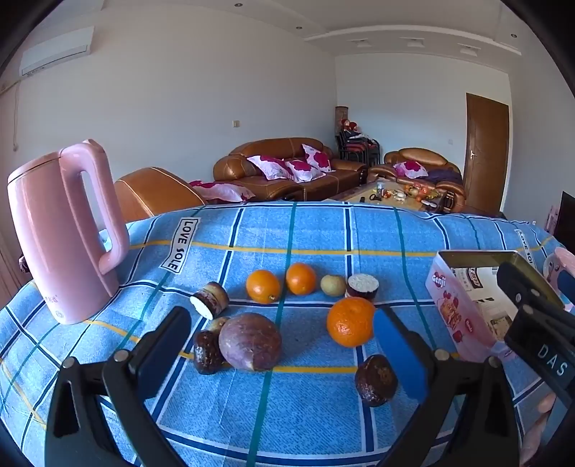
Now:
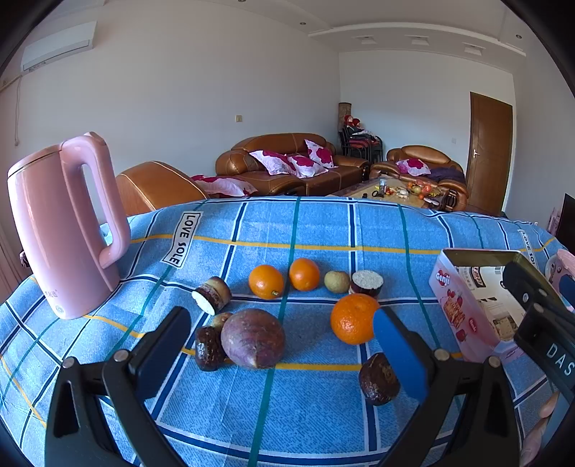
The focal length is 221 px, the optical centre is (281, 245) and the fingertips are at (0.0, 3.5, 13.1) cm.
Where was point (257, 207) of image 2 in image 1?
[254, 213]
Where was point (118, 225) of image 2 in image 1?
[117, 231]
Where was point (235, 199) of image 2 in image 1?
[232, 205]
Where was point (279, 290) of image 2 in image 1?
[276, 294]
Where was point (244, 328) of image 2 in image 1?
[241, 332]
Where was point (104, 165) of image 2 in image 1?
[103, 172]
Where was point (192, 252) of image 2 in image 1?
[190, 257]
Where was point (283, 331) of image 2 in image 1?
[280, 335]
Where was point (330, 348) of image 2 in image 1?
[326, 351]
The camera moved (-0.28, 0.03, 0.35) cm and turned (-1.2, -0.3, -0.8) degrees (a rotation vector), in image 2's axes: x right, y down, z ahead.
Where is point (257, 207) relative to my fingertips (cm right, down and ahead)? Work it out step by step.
Same point in image 1: (254, 213)
Lens distortion: small
With the camera's turn undone = (254, 213) rotated by (1.2, 0.3, 0.8) degrees = (256, 208)
Shift in x = 256 - 257 = -1 px, too small to triangulate
Estimated depth ~ 31.5 cm
Right of the camera = (x - centre x) * depth / focal length = (257 - 281) * 31.5 / 221 = -3.4 cm
Down from the camera = (y - centre y) * depth / focal length = (207 - 245) * 31.5 / 221 = -5.4 cm
From the fingertips = (right, down, depth) - fingertips = (-3.4, -5.4, 31.5) - (0.0, 3.5, 13.1) = (-3.4, -8.9, 18.4) cm
Between the fingers? no
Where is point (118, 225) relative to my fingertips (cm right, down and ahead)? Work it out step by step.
Same point in image 1: (117, 231)
Lens distortion: too large to triangulate
Estimated depth ~ 20.4 cm
Right of the camera ~ -18.8 cm
Down from the camera ~ -2.3 cm
From the fingertips = (right, down, depth) - fingertips = (-18.8, -2.3, 20.4) - (0.0, 3.5, 13.1) = (-18.8, -5.8, 7.3) cm
Between the fingers? no
